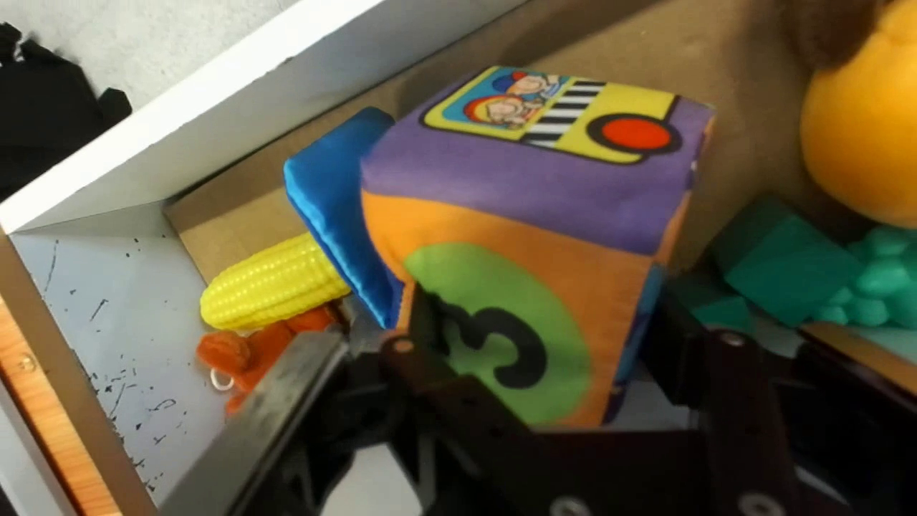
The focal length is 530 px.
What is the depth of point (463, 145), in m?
0.13
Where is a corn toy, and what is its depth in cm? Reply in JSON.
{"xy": [276, 283], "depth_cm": 22.4}
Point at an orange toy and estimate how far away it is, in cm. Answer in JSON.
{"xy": [265, 350], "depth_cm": 23.6}
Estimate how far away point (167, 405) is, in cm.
23.4
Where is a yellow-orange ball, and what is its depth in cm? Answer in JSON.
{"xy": [867, 122], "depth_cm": 13.3}
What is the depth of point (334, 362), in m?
0.11
